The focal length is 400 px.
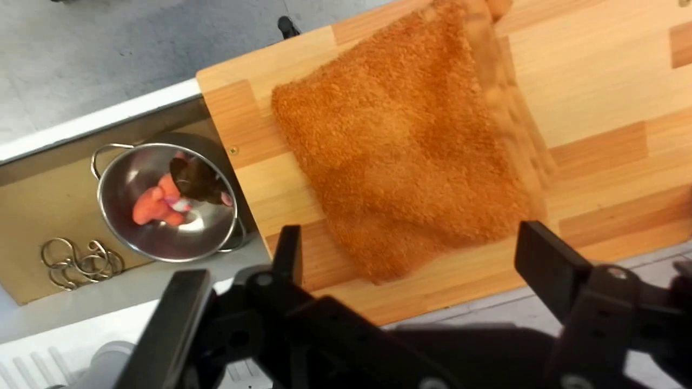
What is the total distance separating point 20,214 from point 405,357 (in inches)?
19.15

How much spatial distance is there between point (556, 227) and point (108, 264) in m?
0.45

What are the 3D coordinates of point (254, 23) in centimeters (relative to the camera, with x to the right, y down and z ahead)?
(-18.4, -34.9, 80.6)

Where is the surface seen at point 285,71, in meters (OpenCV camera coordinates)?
(-0.044, -0.090, 0.290)

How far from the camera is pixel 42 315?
1.307ft

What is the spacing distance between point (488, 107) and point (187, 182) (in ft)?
0.86

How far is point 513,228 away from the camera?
29.3 centimetres

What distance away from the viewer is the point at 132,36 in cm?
81.0

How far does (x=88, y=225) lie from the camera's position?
420mm

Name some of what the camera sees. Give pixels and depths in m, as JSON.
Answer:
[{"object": "wooden tabletop", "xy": [600, 96], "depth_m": 0.290}, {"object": "pot", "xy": [167, 238], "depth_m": 0.390}, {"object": "toys", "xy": [157, 205], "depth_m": 0.380}, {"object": "orange towel", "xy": [411, 151], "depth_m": 0.284}, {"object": "sink", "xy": [40, 205], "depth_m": 0.410}]

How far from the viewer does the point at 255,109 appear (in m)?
0.30

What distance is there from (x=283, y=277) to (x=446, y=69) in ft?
0.66

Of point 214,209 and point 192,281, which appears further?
point 214,209

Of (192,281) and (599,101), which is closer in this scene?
(192,281)

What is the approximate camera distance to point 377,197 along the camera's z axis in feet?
0.96

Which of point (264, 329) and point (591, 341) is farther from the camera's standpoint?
point (264, 329)

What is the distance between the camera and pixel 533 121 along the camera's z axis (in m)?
0.29

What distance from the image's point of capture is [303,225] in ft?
1.05
